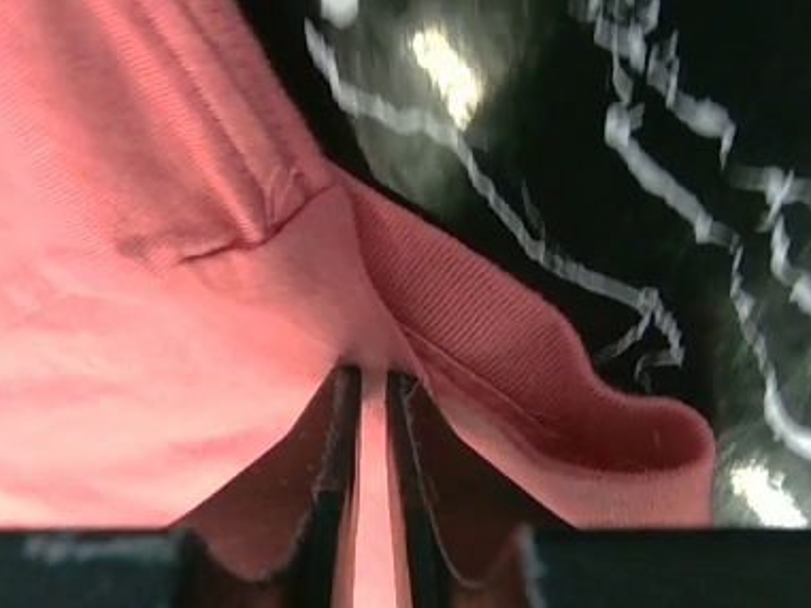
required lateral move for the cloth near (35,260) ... left
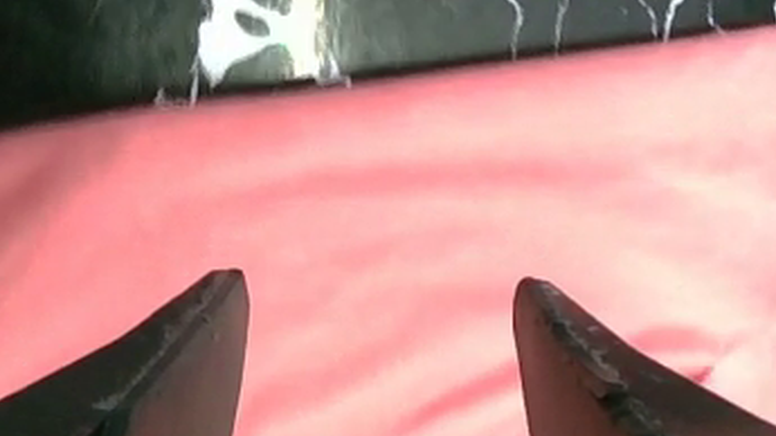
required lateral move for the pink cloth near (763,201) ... right
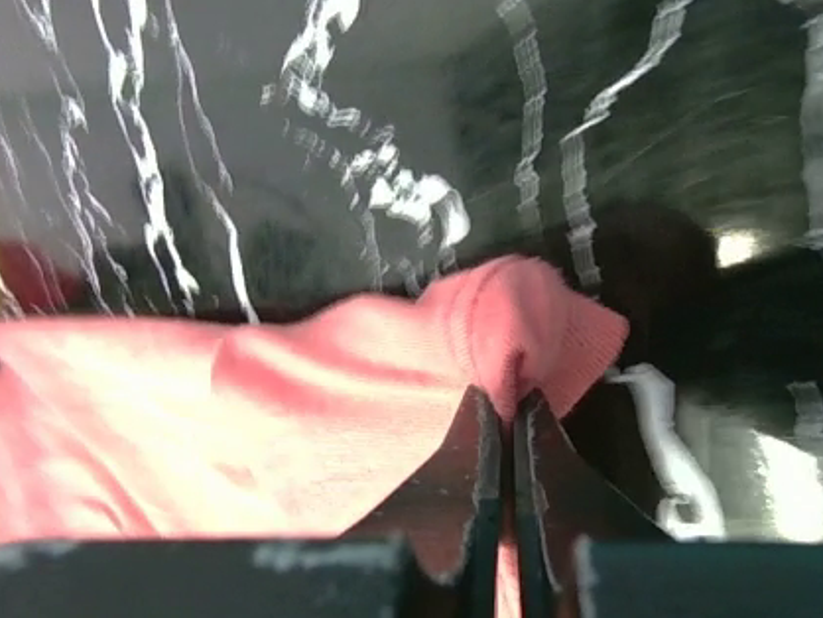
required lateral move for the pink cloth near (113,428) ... left
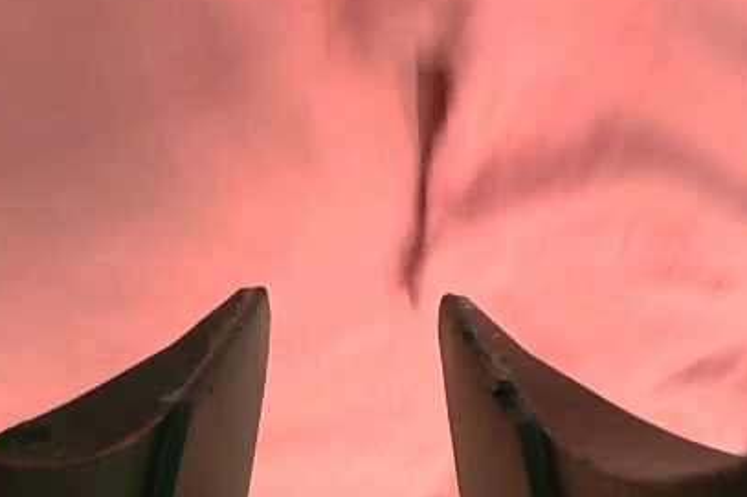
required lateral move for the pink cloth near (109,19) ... left
